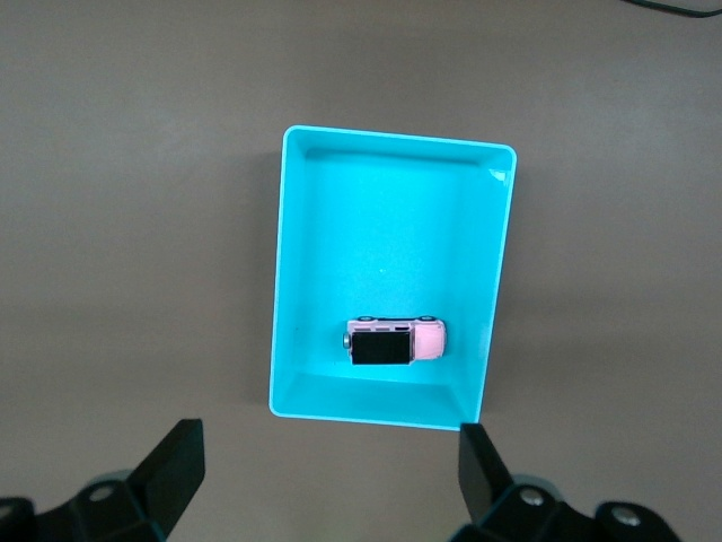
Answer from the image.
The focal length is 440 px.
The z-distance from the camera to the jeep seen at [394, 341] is 52 centimeters.
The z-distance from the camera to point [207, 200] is 54 centimeters.
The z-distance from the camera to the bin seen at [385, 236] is 55 centimeters.
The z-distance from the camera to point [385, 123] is 53 centimeters.
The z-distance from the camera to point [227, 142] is 53 centimeters.
